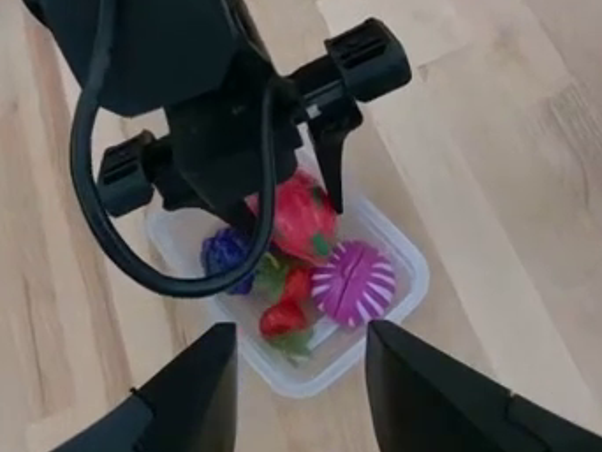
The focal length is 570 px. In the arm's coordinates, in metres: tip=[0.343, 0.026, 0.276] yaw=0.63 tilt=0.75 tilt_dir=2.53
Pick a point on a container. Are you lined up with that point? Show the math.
Container: pixel (294, 368)
Going straight down, the gripper lands at: (386, 417)
Error right in the picture ≈ -0.057 m
Error up in the picture ≈ 0.032 m
Picture right, in the arm's axes = (cos(yaw), sin(yaw)) = (cos(0.63), sin(0.63)) = (0.808, 0.589)
Picture up, in the arm's axes = (-sin(yaw), cos(yaw)) = (-0.589, 0.808)
Move = error right × picture right + error up × picture up = -0.057 × (0.808, 0.589) + 0.032 × (-0.589, 0.808) = (-0.065, -0.008) m
Goal = tip + move = (0.343, 0.026) + (-0.065, -0.008) = (0.278, 0.018) m
Length of the move = √((-0.065)² + (-0.008)²) = 0.065 m
Lined up (within 0.02 m)? 0.065 ≥ 0.02, so no
